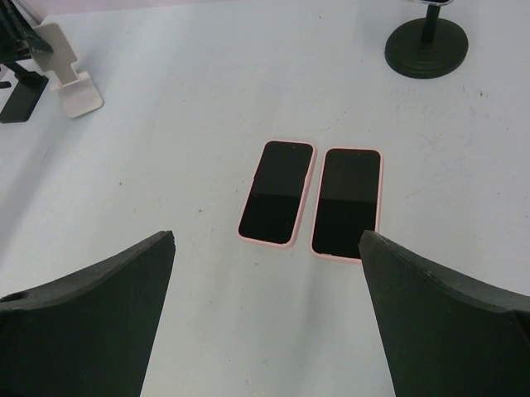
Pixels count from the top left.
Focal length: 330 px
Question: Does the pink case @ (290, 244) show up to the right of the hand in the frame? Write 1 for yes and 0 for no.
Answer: 1

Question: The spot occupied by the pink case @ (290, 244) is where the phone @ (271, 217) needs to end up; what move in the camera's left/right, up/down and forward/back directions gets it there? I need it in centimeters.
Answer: Right by 2 cm, down by 3 cm, back by 2 cm

